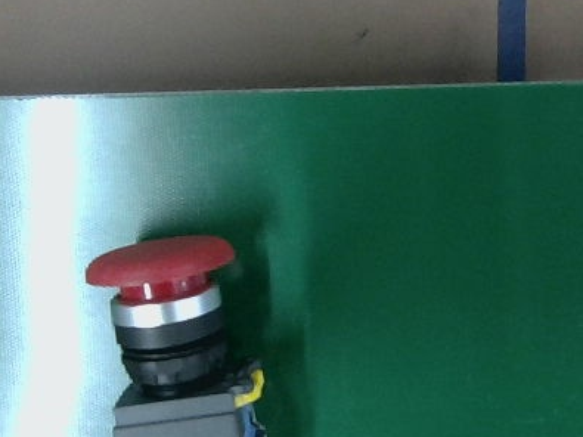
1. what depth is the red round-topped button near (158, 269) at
17.5 centimetres
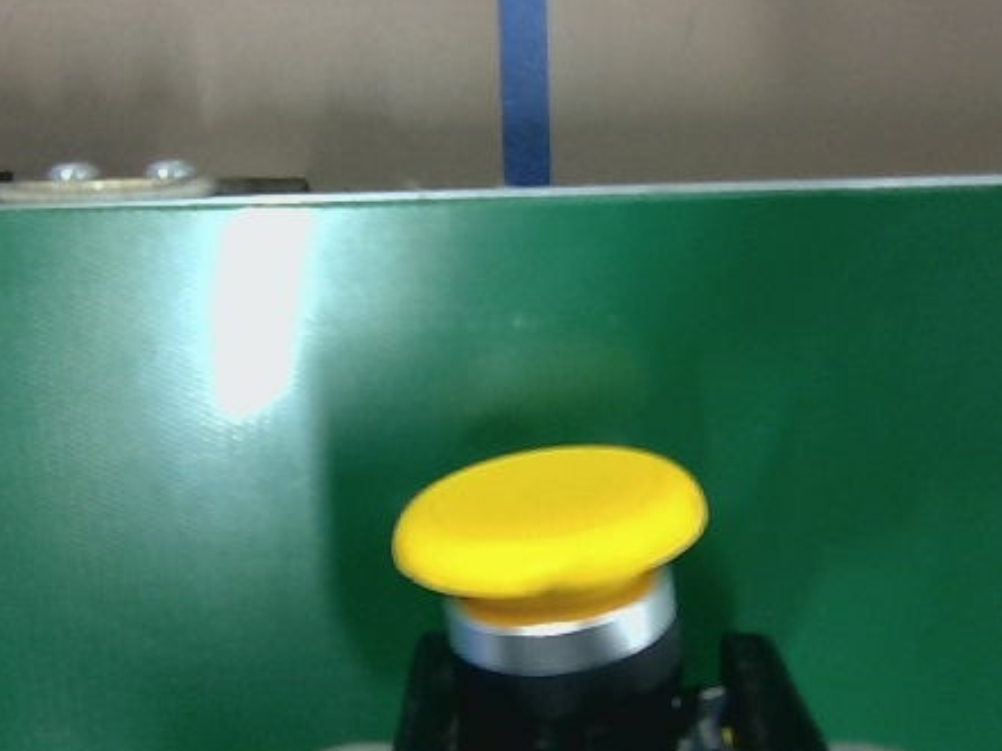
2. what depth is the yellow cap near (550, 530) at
12.9 centimetres
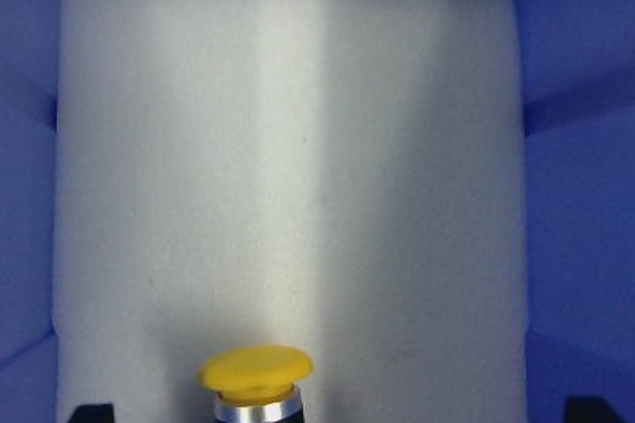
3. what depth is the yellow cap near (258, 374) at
23.5 centimetres
